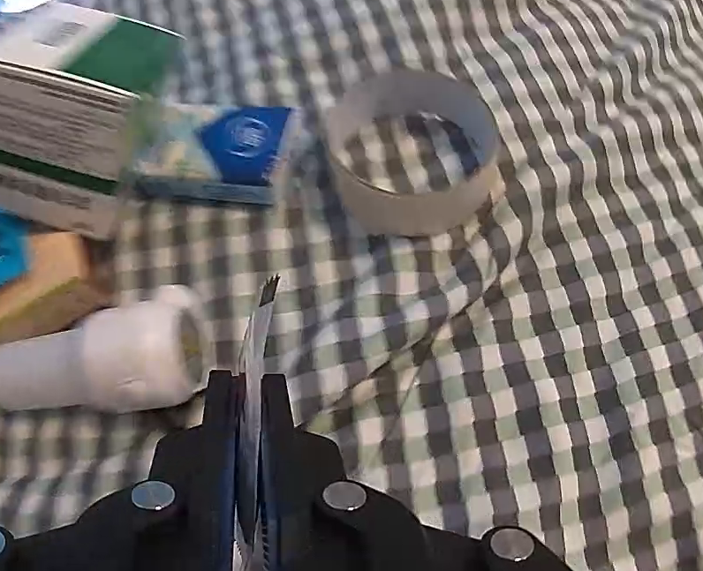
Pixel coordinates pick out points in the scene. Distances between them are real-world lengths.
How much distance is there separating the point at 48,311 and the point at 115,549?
0.614 ft

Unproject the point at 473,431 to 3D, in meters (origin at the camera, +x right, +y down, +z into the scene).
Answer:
(0.048, 0.056, 0.202)

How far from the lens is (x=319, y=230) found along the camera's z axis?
0.814 ft

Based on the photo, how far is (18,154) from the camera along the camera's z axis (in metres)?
0.193

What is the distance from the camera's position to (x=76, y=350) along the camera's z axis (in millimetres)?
187

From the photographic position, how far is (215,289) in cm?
23.5

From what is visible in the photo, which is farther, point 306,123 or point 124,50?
point 306,123

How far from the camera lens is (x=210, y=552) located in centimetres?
6.5

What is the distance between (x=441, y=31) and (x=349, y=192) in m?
0.130

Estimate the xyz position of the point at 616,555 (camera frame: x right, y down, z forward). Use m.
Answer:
(0.104, 0.101, 0.170)

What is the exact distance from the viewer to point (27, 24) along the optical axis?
195mm

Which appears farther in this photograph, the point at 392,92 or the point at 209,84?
the point at 209,84

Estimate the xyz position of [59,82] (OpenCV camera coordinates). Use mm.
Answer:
(-109, -78, 175)

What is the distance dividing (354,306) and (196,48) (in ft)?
0.670

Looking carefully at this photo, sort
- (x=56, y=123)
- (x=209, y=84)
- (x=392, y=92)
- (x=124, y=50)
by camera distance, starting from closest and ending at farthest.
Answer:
(x=56, y=123) < (x=124, y=50) < (x=392, y=92) < (x=209, y=84)

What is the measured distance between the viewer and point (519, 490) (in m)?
0.187

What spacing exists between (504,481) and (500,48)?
233 mm

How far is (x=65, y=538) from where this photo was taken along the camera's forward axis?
6.1 centimetres

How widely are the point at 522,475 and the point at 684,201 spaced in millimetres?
159

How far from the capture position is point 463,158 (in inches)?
10.26

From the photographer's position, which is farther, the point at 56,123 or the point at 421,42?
the point at 421,42

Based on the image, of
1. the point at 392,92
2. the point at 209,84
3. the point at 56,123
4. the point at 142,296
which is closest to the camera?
the point at 56,123

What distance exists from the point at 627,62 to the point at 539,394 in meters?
0.205
